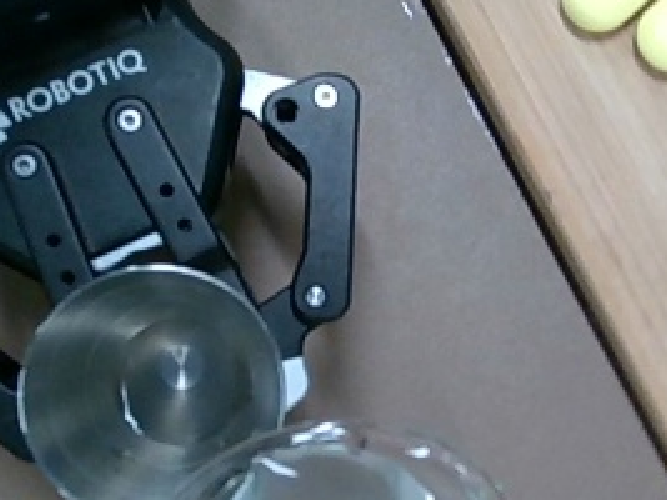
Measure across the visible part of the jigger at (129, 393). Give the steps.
Physical span ≈ 5.1 cm
Edges: (38, 466), (248, 300)
Span in the image = √((248 - 38)² + (466 - 300)²) = 268 px
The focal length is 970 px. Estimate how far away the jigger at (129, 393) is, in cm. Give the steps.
Distance = focal length × physical span / span in the image = 970 × 5.1 / 268 = 18.5 cm
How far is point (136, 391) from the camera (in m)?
0.200
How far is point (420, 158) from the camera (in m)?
0.304
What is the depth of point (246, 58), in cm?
30.8
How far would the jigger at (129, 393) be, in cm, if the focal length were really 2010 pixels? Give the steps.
Distance = focal length × physical span / span in the image = 2010 × 5.1 / 268 = 38.2 cm
